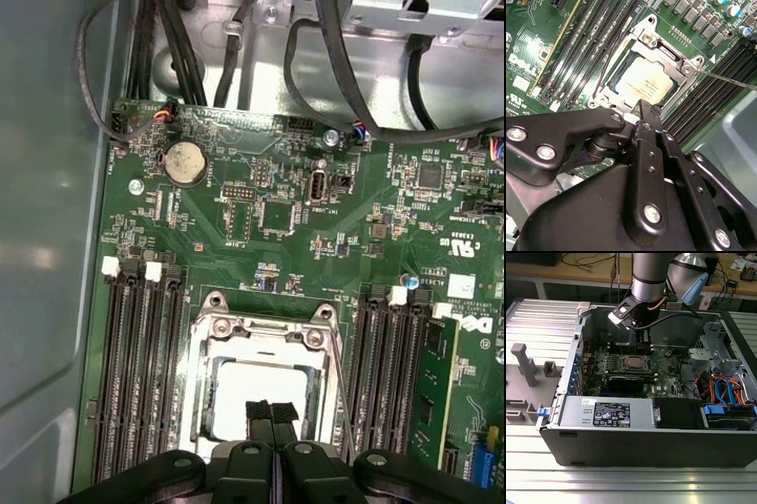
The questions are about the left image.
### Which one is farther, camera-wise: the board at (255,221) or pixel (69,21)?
Looks like the board at (255,221).

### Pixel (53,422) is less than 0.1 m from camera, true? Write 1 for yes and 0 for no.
0

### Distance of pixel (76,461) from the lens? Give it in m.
Its depth is about 0.209 m.

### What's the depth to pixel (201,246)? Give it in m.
About 0.209 m from the camera.

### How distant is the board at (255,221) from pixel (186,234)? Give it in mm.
approx 35 mm

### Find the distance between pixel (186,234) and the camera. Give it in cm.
It's 20.9 cm away.

